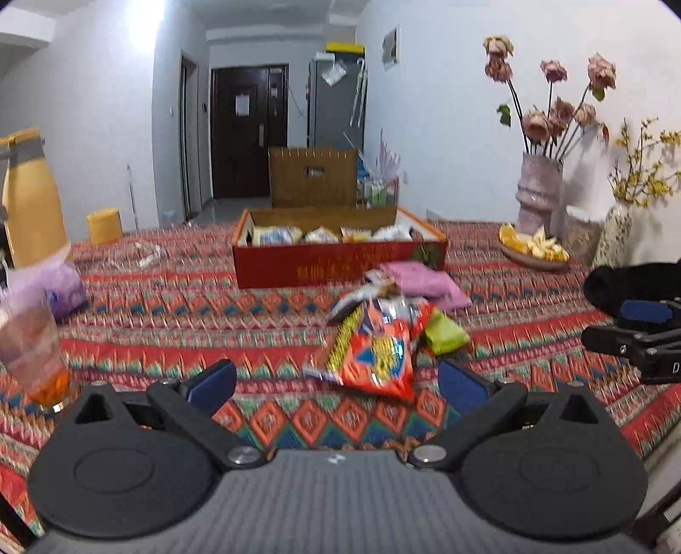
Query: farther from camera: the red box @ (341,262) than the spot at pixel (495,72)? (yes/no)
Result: no
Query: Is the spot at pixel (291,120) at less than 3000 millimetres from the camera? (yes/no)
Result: no
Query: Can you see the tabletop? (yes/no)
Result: yes
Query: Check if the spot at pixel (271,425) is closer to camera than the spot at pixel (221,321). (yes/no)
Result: yes
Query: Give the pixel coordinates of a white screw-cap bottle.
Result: I can't see the white screw-cap bottle here.
